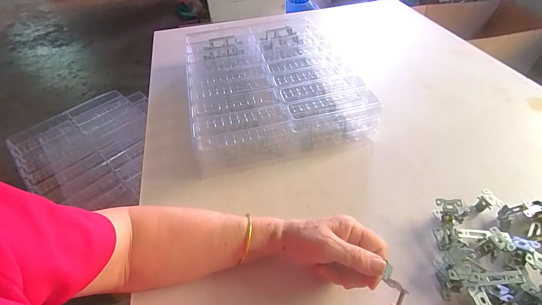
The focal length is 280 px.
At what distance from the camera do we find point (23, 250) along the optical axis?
218mm

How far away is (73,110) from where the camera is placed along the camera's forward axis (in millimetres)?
886

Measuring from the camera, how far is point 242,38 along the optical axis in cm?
73.7

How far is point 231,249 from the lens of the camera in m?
0.35

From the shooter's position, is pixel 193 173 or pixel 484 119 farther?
pixel 484 119

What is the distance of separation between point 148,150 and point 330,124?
1.216 feet

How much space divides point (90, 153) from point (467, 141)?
2.991 ft

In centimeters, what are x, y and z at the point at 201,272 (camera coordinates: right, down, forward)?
(-9.1, 15.6, 35.9)

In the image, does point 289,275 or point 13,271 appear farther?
point 289,275

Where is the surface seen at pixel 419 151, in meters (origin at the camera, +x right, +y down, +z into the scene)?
(0.289, -0.002, 0.536)

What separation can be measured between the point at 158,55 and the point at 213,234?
65.4 cm

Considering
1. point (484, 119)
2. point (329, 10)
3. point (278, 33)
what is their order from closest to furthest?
point (484, 119), point (278, 33), point (329, 10)

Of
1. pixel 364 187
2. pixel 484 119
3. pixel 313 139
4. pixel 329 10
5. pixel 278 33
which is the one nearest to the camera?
pixel 364 187

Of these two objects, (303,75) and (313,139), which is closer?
(313,139)

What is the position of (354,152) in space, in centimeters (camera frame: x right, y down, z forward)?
(15.9, 0.0, 53.0)

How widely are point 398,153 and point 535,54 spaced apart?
1931 mm

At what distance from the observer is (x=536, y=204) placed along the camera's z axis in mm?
412

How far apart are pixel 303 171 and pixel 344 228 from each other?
0.602 feet

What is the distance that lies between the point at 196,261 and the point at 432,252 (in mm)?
326

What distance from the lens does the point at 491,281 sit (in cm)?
33.0

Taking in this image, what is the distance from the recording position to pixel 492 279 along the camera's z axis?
0.33 m

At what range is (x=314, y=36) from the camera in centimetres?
71.8

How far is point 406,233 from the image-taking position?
412 millimetres
